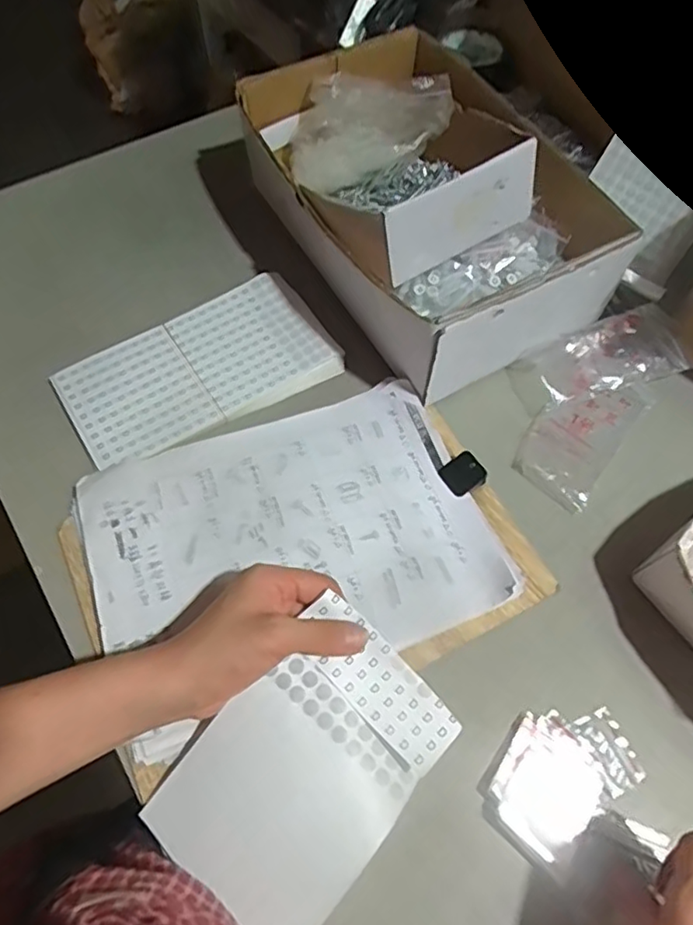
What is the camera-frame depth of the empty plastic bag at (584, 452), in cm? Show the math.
Opposite edges: (643, 385), (564, 509)
Real size across the line of sight ≈ 12.6 cm
Size in the image = sqrt((643 - 564)^2 + (509 - 385)^2) = 147 px
Focal length ≈ 600 px
Distance from the camera = focal length * real size / size in the image = 600 * 12.6 / 147 = 51.4 cm
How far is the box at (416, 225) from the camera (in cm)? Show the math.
Opposite edges: (326, 53), (544, 343)
Real size across the line of sight ≈ 33.5 cm
Size in the image = sqrt((544 - 326)^2 + (343 - 53)^2) = 363 px
Distance from the camera = focal length * real size / size in the image = 600 * 33.5 / 363 = 55.4 cm
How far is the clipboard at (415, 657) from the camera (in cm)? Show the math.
Opposite edges: (118, 758), (541, 559)
Real size across the line of sight ≈ 35.6 cm
Size in the image = sqrt((541 - 118)^2 + (758 - 559)^2) = 467 px
Distance from the camera = focal length * real size / size in the image = 600 * 35.6 / 467 = 45.7 cm
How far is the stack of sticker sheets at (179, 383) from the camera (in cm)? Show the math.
Opposite edges: (76, 432), (314, 316)
Real size across the line of sight ≈ 23.6 cm
Size in the image = sqrt((314 - 76)^2 + (432 - 316)^2) = 265 px
Distance from the camera = focal length * real size / size in the image = 600 * 23.6 / 265 = 53.4 cm
